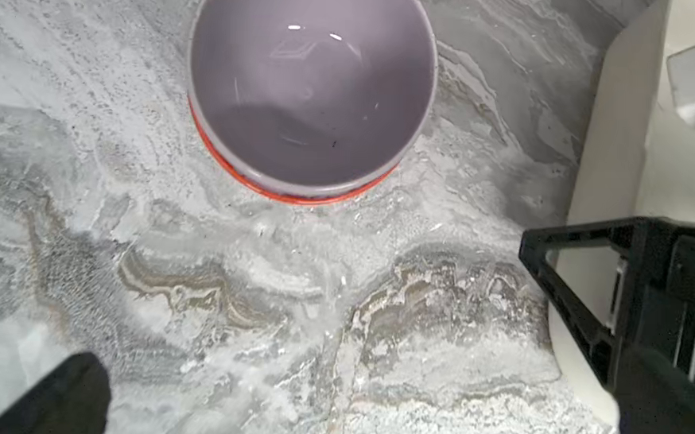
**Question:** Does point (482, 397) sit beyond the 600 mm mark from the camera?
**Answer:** no

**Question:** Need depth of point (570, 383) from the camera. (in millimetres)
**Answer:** 312 mm

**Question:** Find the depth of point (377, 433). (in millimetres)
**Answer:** 299 mm

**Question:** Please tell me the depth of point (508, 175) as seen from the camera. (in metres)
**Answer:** 0.334 m

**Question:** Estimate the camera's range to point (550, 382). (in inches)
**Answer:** 12.6 in

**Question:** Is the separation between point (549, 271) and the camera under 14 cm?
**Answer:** no

